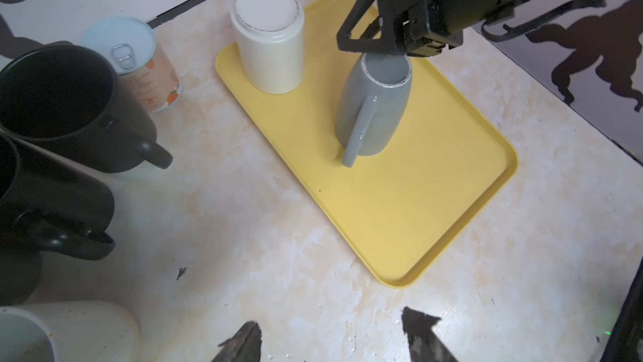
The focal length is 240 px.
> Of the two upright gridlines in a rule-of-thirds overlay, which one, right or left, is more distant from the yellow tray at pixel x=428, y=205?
left
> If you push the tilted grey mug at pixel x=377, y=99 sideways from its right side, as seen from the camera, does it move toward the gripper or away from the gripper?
toward the gripper
